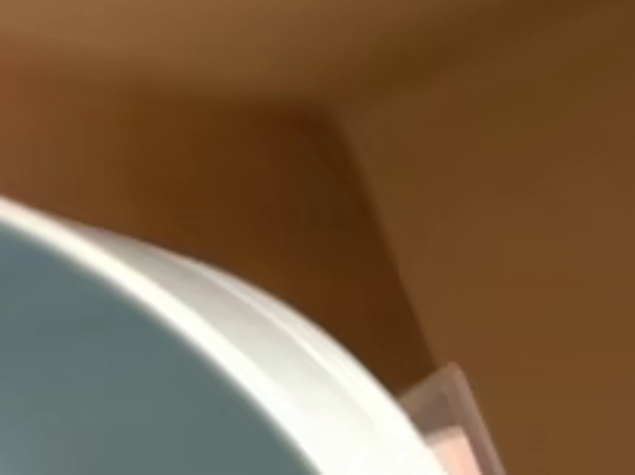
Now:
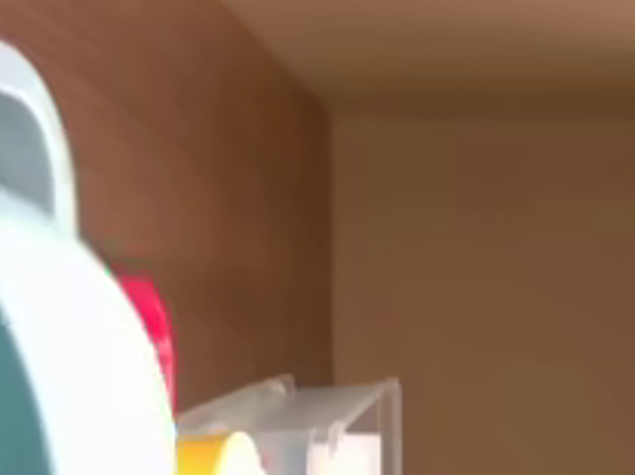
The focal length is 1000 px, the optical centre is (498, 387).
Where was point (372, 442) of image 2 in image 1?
[455, 435]
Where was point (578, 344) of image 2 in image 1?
out of view
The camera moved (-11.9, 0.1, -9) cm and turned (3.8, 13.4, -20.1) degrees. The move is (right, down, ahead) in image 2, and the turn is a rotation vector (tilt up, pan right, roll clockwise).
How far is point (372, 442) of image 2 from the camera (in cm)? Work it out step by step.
Same point in image 1: (455, 435)
Lens distortion: small
With the camera's turn undone = (455, 435) rotated by (-3.8, -13.4, 20.1) degrees = (191, 443)
Disparity in x = 191 - 372 = -181 px
Pixels from centre = 191 - 498 = -307 px
Depth = (focal length × move right - pixels from centre × move ahead) / disparity = (1000 × (-11.9) - (-307) × (-9)) / (-181) = (-11900 - 2763) / (-181) = -14663 / (-181) = 81.0 cm
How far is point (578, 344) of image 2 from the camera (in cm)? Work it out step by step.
Same point in image 1: out of view, so can't triangulate
Depth by eye ≈ 107.9 cm
